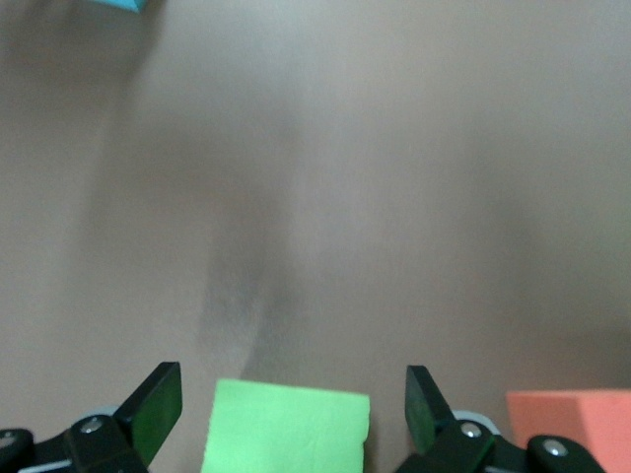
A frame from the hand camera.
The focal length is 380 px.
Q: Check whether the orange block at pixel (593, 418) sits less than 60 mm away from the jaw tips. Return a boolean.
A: false
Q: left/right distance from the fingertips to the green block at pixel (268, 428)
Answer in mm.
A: 9 left
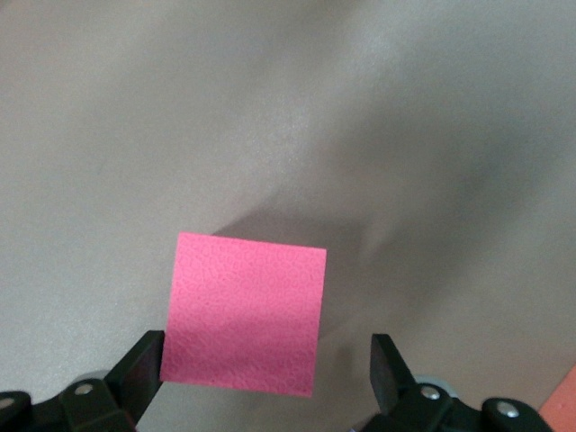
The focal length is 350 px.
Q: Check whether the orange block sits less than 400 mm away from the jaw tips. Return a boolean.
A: true
